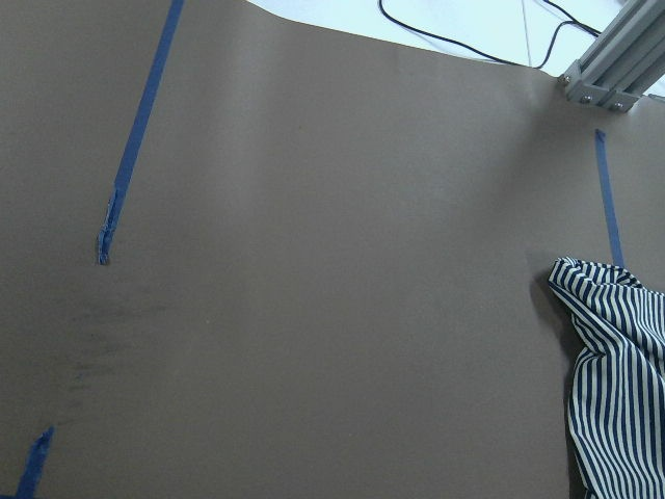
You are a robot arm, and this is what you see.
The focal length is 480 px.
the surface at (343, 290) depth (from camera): 34.7 cm
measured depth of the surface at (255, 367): 31.5 cm
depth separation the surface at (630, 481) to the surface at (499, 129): 10.6 cm
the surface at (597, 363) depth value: 35.3 cm
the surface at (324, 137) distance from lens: 39.6 cm
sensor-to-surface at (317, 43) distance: 43.4 cm
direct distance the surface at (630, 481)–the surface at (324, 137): 33.5 cm
